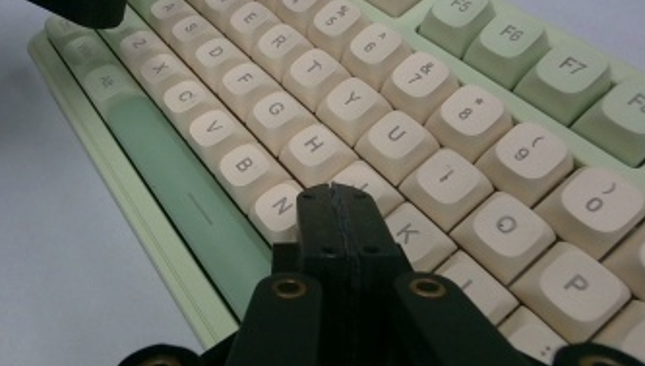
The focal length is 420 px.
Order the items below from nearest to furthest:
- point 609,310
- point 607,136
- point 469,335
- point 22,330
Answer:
point 469,335 → point 609,310 → point 607,136 → point 22,330

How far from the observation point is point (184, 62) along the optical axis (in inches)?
6.21

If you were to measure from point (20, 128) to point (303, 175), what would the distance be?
14.9 centimetres

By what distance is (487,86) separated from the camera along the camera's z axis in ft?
0.421

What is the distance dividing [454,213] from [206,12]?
12.6cm

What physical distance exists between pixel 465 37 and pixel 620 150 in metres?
0.053

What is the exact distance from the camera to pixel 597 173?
4.11 inches

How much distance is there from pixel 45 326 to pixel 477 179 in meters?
0.145

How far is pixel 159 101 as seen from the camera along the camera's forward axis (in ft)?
0.477

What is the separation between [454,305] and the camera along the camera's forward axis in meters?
0.062

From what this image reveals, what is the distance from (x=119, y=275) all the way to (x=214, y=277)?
0.172ft

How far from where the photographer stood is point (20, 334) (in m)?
0.135

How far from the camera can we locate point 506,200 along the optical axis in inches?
4.23

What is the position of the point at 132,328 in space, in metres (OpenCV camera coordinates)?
(-0.062, 0.047, 0.132)

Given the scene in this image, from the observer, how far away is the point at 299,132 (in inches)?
5.03

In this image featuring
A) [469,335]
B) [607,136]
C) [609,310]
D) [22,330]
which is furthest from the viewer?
[22,330]

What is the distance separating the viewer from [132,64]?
155mm

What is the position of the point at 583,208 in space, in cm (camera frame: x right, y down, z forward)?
(6.1, 0.6, 10.2)

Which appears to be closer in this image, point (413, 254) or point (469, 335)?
point (469, 335)

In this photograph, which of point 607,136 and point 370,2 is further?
point 370,2

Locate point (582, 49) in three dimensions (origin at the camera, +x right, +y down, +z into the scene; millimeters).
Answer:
(70, -36, 119)

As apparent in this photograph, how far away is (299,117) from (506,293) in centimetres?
7.4

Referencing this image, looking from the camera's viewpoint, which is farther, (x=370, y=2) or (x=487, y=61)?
(x=370, y=2)
